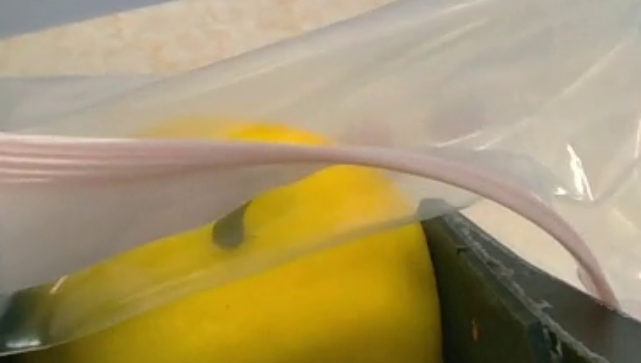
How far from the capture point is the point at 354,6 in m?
0.710

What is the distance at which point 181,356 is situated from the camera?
0.098 meters

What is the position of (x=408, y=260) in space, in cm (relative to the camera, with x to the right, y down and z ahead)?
(1.3, 1.2, 11.8)

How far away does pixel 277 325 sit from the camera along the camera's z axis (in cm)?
10.2

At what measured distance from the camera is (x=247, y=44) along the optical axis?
650 mm

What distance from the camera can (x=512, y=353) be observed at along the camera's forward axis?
0.102 m

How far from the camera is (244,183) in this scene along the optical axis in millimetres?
83

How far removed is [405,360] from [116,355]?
0.040m

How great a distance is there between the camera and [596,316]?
0.097 metres

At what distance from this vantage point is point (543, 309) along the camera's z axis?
3.83 inches

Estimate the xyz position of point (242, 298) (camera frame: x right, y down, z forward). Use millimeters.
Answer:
(-11, 16, 103)

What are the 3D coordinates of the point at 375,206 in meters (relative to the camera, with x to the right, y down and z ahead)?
(0.008, 0.004, 0.119)

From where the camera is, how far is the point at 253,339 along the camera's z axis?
10.1 centimetres

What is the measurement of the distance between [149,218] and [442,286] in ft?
0.223
